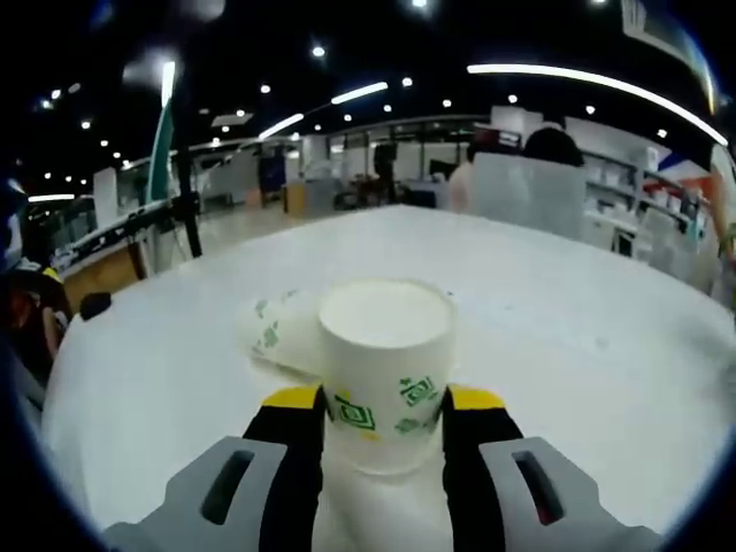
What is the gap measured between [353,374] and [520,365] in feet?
0.562

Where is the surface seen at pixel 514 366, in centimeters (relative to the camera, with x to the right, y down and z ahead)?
(11.5, 7.4, 17.7)

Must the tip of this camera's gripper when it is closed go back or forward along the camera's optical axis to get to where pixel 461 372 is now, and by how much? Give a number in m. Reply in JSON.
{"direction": "forward", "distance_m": 0.051}

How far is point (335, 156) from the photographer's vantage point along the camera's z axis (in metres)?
5.208

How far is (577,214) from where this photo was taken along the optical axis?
0.605 m

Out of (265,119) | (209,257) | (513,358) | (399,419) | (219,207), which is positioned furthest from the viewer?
(219,207)

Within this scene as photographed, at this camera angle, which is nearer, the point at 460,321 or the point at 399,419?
the point at 399,419

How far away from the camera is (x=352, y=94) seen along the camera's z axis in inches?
139.15

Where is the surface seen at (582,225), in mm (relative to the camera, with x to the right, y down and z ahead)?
(687, -183, 603)

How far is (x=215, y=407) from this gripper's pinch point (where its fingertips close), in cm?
14.1

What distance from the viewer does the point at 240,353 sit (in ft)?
0.633

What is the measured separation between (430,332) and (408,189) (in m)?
4.574

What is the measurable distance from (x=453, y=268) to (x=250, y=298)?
304 millimetres

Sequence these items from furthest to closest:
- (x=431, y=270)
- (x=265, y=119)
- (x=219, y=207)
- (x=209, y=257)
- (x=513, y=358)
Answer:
1. (x=219, y=207)
2. (x=265, y=119)
3. (x=209, y=257)
4. (x=431, y=270)
5. (x=513, y=358)

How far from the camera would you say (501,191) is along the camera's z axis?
759 millimetres

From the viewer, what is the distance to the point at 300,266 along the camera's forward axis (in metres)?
0.388

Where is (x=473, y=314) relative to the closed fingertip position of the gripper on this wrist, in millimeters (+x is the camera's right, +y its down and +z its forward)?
(91, -17, 127)

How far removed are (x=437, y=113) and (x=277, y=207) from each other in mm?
4420

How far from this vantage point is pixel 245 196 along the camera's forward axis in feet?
16.808

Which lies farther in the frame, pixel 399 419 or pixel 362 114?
pixel 362 114

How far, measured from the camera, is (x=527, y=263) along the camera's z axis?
1.308ft

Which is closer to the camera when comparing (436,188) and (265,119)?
(436,188)

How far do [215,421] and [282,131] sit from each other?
6315 millimetres

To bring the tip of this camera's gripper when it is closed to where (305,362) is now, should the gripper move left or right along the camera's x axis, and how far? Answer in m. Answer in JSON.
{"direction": "left", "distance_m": 0.062}

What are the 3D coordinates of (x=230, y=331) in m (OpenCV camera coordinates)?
(-0.160, 0.056, 0.222)

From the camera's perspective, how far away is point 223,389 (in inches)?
5.98

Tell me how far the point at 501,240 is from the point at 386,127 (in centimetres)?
556.5
